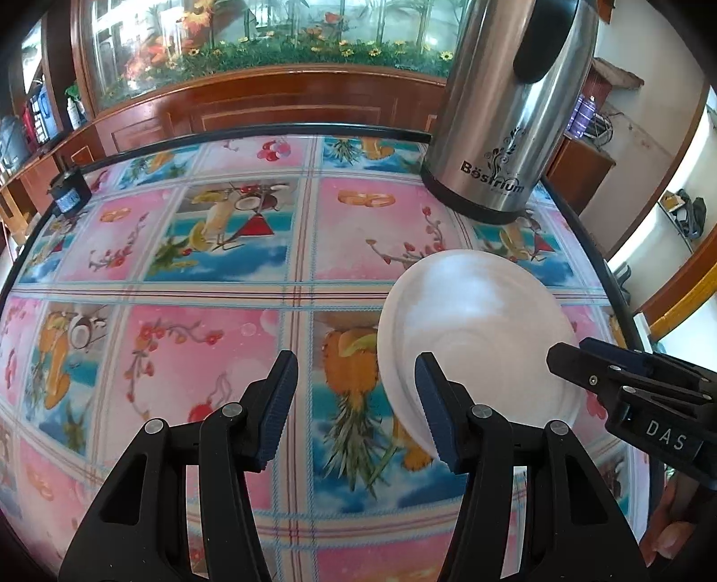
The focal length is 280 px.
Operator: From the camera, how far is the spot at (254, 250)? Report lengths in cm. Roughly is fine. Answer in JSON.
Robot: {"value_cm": 20}
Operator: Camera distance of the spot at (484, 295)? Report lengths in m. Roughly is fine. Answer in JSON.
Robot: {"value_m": 0.17}
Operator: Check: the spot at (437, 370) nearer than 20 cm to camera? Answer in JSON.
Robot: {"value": true}
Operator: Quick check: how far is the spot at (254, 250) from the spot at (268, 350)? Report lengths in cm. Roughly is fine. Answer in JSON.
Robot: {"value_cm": 8}
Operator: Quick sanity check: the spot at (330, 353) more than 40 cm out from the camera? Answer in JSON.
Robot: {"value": false}
